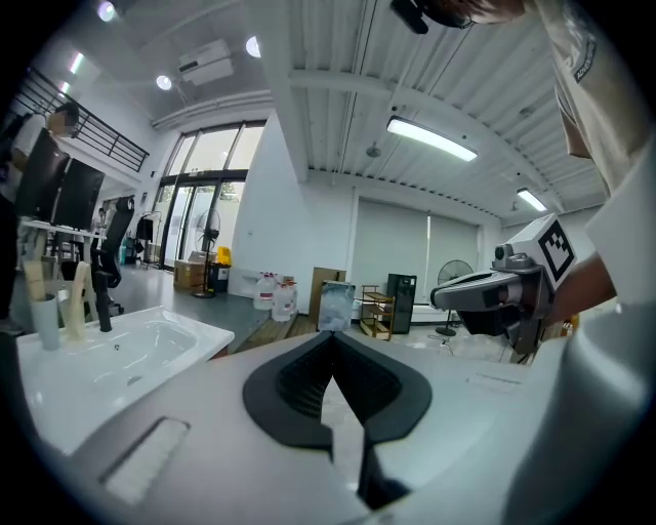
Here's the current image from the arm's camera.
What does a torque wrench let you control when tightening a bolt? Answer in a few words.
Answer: How tightly it is turned
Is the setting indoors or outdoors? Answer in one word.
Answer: Indoors
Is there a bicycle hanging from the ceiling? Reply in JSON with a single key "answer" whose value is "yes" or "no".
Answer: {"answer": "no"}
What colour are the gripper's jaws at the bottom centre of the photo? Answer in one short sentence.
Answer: The gripper's jaws are black.
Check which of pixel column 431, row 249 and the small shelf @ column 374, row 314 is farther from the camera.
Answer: Pixel column 431, row 249.
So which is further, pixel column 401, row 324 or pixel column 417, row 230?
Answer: Pixel column 417, row 230.
